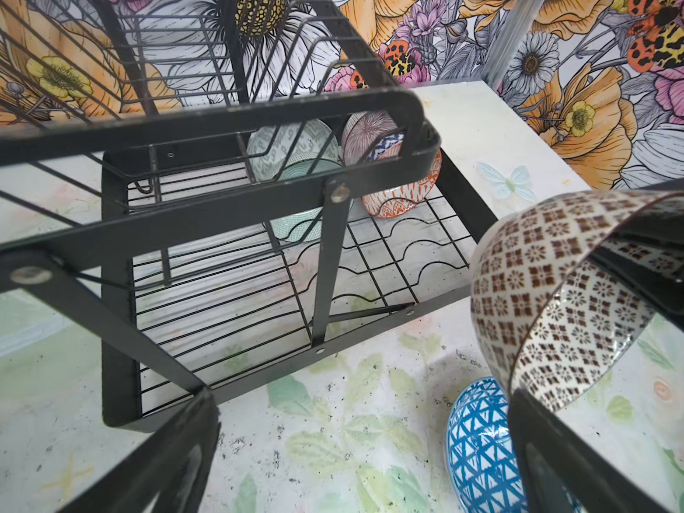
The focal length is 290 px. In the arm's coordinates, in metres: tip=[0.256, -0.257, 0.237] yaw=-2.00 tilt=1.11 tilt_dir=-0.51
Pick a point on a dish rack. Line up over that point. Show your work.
Dish rack: at (213, 304)
Spot straight below the gripper: (320, 454)
Offset right in the image ≈ -0.128 m
Offset up in the image ≈ 0.127 m
Image right, in the arm's axes = (cos(yaw), sin(yaw)) = (cos(-2.00), sin(-2.00)) = (-0.416, -0.909)
Image up, in the arm's axes = (-sin(yaw), cos(yaw)) = (0.909, -0.416)
Move = offset right × image right + offset up × image up = -0.128 × (-0.416, -0.909) + 0.127 × (0.909, -0.416) = (0.169, 0.064) m
New position = tip + move = (0.256, -0.257) + (0.169, 0.064) = (0.425, -0.193) m
Distance to move = √(0.169² + 0.064²) = 0.181 m
Lined up before the move (within 0.02 m)? 0.181 ≥ 0.02, so no
